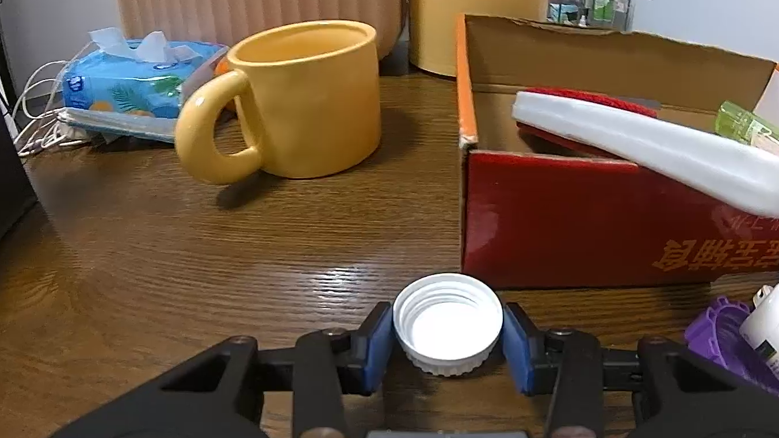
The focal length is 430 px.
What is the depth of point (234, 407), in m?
0.065
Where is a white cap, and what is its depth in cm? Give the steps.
Position in the image: (446, 316)
Edges: (448, 273), (448, 375)
Size in pixels = 375 − 273 = 102 px
Actual size ≈ 3.6 cm
Distance from the camera = focal length × actual size / size in pixels = 430 × 3.6 / 102 = 15.2 cm
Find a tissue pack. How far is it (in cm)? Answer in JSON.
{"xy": [110, 77], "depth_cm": 24.7}
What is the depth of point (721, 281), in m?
0.193
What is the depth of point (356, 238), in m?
0.216
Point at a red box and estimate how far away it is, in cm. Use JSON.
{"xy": [561, 217], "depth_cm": 16.0}
